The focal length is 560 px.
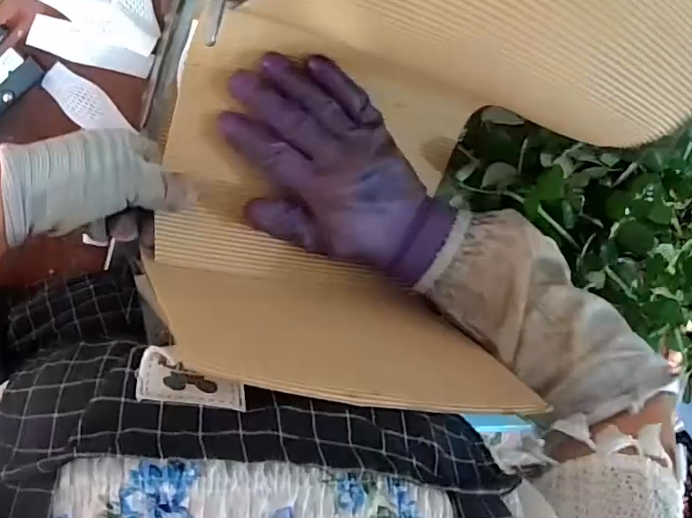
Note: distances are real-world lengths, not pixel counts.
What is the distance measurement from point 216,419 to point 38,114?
0.269 metres

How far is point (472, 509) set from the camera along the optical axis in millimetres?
222

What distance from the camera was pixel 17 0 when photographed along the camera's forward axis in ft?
0.975

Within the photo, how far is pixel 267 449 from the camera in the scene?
7.71 inches

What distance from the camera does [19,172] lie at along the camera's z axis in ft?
0.815

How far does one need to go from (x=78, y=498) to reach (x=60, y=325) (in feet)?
0.578

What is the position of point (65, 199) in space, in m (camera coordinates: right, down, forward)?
(-0.149, -0.030, 0.269)

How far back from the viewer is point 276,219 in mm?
346

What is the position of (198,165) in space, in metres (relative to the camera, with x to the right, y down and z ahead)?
(-0.092, -0.058, 0.335)

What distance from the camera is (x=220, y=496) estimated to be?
18.4cm

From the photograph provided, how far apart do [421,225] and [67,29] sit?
0.265m

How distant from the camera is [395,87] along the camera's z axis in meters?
0.374

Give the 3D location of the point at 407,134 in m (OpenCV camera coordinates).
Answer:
(0.046, -0.090, 0.401)

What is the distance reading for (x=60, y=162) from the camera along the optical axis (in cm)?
26.3

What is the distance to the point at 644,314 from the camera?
481 millimetres
